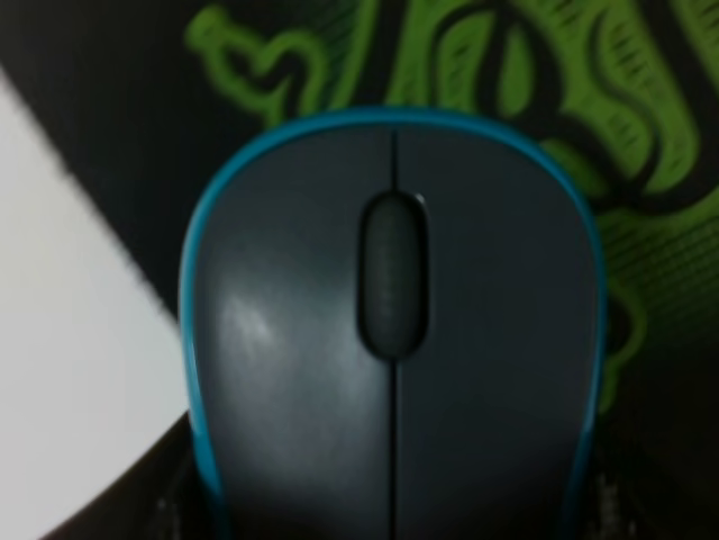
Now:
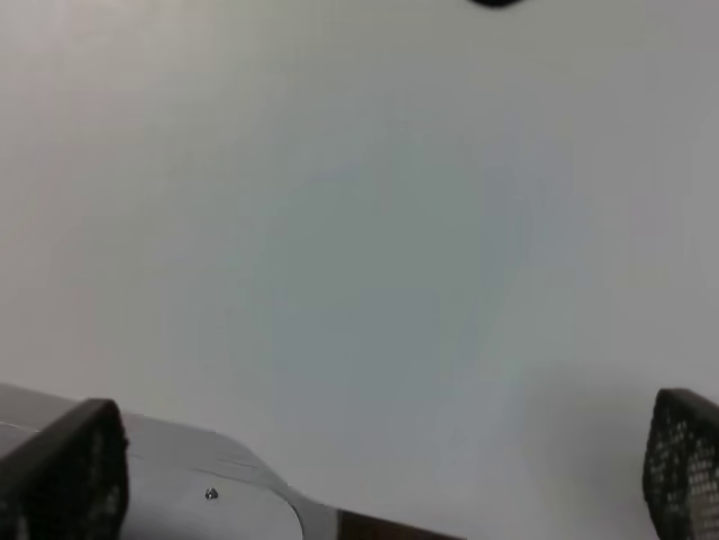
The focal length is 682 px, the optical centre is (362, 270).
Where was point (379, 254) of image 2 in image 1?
out of view
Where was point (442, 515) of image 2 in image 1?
out of view
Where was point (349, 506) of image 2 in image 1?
out of view
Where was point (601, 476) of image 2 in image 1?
out of view
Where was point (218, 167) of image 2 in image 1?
out of view
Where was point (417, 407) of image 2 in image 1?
out of view
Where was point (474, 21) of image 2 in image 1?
out of view
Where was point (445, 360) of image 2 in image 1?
out of view
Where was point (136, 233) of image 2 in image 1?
out of view
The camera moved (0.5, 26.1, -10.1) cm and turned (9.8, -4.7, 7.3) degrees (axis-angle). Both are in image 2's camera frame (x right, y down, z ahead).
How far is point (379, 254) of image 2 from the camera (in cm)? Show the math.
Same point in image 1: out of view, so can't triangulate
Depth ≈ 31.7 cm
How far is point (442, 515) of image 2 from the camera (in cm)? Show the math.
Same point in image 1: out of view, so can't triangulate
Depth ≈ 33.4 cm
